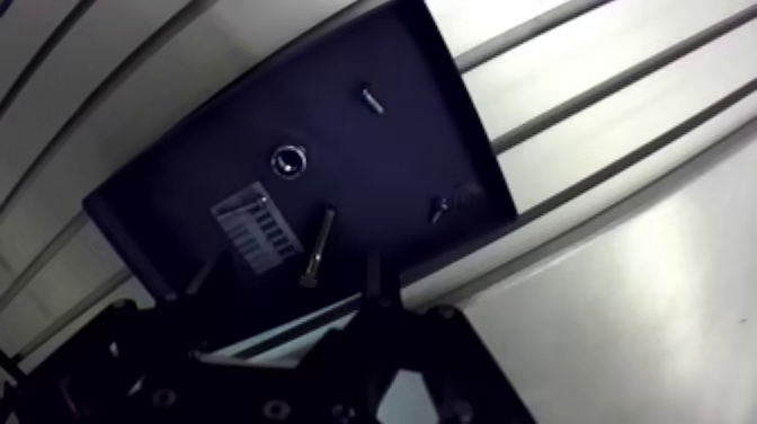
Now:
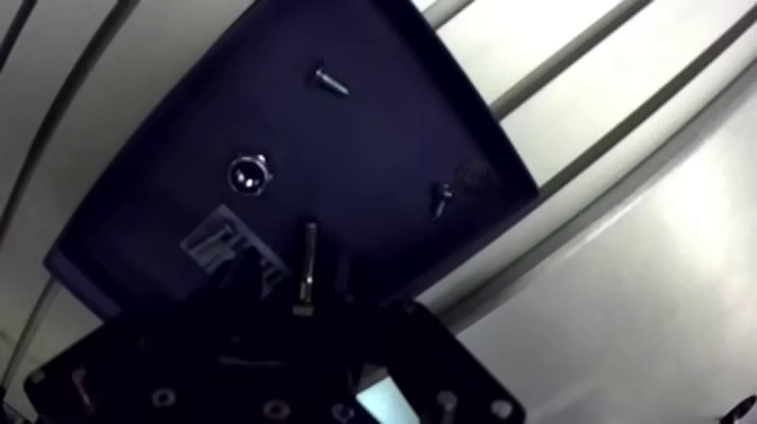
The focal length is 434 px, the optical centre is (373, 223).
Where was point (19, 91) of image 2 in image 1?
[89, 46]
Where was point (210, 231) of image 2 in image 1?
[240, 203]
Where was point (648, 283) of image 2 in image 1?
[597, 311]
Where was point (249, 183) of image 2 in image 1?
[288, 168]
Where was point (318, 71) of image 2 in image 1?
[364, 90]
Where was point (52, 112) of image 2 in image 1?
[116, 71]
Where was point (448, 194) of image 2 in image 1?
[445, 207]
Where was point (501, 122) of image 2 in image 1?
[497, 157]
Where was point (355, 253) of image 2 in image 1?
[360, 242]
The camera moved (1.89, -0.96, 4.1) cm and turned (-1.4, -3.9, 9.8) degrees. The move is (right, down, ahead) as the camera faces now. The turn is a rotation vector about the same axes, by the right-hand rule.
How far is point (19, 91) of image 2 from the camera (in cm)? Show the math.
Match in image 1: (89, 46)
Lens distortion: too large to triangulate
Depth ≈ 15.9 cm
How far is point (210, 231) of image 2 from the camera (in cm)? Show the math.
Match in image 1: (240, 203)
Lens distortion: too large to triangulate
Depth ≈ 19.7 cm
